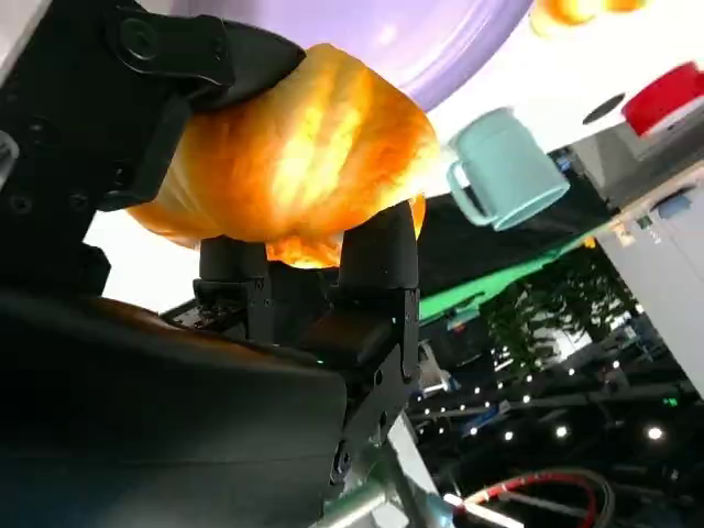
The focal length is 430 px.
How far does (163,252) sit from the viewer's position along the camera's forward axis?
1.192 feet

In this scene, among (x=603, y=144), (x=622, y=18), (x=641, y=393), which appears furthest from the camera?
(x=641, y=393)

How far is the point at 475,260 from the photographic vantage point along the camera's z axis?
92.2cm

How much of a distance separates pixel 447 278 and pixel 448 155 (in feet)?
1.537

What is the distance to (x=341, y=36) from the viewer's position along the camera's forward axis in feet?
0.739

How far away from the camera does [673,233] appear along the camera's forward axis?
2.199 meters

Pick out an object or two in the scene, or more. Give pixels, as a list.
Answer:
- bread (292, 160)

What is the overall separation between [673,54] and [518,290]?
387.1 cm

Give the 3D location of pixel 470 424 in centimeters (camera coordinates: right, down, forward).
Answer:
(123.4, 163.5, 450.0)

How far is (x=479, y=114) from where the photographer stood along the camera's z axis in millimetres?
401

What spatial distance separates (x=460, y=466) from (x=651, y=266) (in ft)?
9.892

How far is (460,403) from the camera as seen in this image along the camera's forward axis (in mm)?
4522

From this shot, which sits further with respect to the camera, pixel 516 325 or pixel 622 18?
pixel 516 325

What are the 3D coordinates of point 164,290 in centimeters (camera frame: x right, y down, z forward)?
(-19.2, 2.3, 44.0)

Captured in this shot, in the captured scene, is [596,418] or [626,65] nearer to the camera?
[626,65]

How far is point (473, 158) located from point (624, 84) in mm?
264

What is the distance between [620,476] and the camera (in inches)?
145.44

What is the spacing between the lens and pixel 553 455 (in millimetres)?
4245
